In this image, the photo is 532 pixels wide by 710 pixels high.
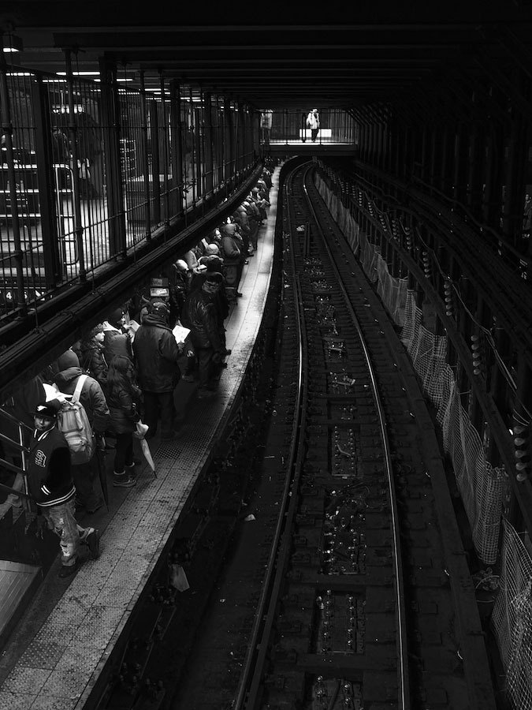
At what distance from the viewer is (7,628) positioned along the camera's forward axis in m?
6.36

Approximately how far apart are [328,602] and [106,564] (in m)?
2.41

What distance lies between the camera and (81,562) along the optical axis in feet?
24.0

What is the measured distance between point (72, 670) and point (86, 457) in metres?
1.98

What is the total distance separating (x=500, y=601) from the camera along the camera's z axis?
7.34m

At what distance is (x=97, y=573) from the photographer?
712cm

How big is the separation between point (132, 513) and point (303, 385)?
6892mm

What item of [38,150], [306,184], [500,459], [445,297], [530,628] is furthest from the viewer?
[306,184]

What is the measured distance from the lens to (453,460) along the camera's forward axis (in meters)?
10.8

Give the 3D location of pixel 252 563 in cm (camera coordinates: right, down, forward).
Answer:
(-14, 220, 911)

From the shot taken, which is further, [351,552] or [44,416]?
[351,552]

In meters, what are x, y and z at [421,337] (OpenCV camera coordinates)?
(2.69, -0.31, 14.96)

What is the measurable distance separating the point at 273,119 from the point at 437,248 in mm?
30849

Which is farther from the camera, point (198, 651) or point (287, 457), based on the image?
point (287, 457)

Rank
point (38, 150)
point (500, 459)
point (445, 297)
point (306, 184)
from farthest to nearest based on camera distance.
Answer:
point (306, 184)
point (445, 297)
point (500, 459)
point (38, 150)

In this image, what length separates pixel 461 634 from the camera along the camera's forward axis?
24.5ft

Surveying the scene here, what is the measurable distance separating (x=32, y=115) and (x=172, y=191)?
575 cm

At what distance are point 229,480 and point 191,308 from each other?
2306 millimetres

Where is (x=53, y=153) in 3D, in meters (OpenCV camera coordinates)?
(-1.90, -1.80, 7.70)

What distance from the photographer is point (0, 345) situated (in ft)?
19.9

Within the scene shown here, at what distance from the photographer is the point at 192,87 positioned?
15680 millimetres

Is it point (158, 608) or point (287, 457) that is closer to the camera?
point (158, 608)

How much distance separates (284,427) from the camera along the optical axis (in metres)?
13.2
